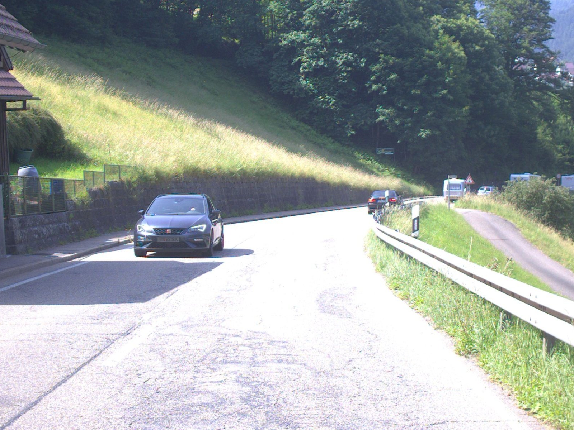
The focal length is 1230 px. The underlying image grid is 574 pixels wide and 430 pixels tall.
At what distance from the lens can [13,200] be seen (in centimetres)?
2543

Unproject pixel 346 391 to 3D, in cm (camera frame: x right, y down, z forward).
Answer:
(46, 135, 950)

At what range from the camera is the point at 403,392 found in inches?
377

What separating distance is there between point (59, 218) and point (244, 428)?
23.8 m

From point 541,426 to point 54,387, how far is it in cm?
366

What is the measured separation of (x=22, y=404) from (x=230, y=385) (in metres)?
1.75

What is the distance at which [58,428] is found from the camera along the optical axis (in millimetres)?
7756

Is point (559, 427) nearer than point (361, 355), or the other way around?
point (559, 427)

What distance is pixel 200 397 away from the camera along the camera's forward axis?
29.5 feet

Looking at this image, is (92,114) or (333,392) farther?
(92,114)

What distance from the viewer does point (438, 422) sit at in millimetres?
8288

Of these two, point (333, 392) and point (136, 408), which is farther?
point (333, 392)

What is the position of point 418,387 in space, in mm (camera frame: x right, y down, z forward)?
(1035, 1357, 9707)

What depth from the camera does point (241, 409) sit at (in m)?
8.59

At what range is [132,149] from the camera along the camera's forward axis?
48.7 m

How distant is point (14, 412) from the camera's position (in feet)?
27.3

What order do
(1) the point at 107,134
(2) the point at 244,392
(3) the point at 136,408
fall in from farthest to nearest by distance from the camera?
1. (1) the point at 107,134
2. (2) the point at 244,392
3. (3) the point at 136,408

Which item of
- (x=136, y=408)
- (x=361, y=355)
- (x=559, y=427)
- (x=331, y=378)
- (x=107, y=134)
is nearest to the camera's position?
(x=559, y=427)

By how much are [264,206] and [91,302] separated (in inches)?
1956

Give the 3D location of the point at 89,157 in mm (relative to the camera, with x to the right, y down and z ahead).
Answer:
(-7559, -2172, 46873)

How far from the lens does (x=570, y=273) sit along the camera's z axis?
63.3 metres

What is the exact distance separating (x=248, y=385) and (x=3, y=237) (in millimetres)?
15697

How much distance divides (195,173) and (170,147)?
5.96 ft
